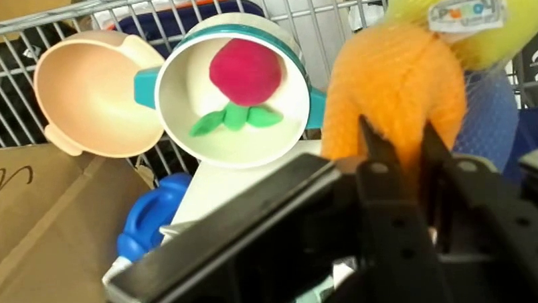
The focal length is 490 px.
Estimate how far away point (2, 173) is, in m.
0.49
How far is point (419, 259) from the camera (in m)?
0.08
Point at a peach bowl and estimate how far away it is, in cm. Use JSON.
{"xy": [92, 98], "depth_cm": 47.6}
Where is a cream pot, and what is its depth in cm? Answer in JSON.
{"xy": [199, 145], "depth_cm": 43.0}
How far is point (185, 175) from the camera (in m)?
0.51
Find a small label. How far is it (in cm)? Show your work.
Pixel: (468, 11)
Edge pixels: (429, 27), (505, 0)
Size in pixels = sqrt((505 - 429)^2 + (27 - 0)^2) = 81 px
Actual size: about 2.6 cm
Depth = focal length * actual size / size in pixels = 490 * 2.6 / 81 = 15.7 cm
